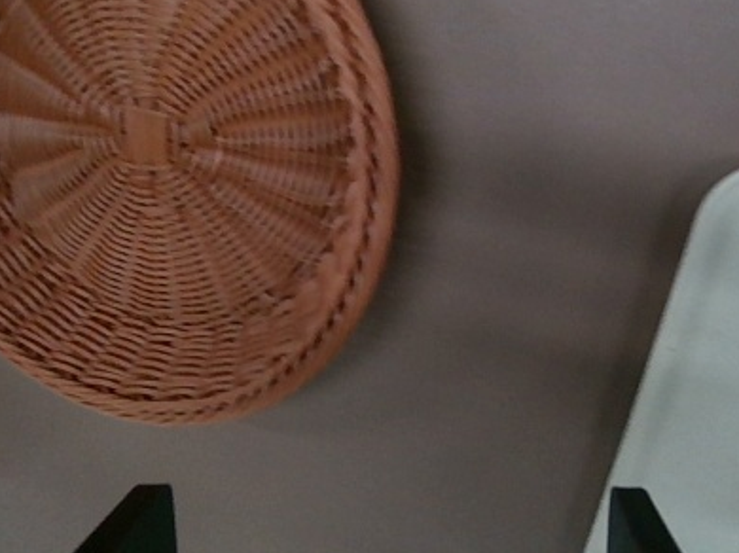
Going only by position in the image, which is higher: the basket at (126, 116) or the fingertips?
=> the basket at (126, 116)
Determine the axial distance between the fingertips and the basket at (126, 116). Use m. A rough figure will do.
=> 0.25
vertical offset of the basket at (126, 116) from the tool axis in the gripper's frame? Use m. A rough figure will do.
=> 0.09 up
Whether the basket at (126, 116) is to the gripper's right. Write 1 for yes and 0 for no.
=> 0
